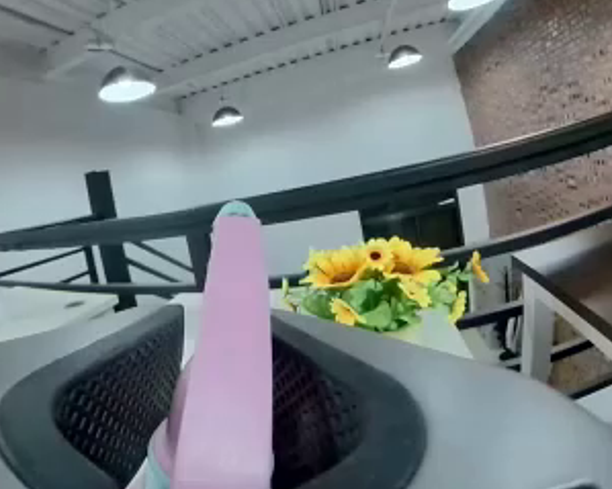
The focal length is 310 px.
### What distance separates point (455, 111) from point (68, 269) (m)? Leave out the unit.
6.35

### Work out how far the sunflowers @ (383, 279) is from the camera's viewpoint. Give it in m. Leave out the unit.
0.37

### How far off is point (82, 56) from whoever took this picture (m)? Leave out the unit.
2.30

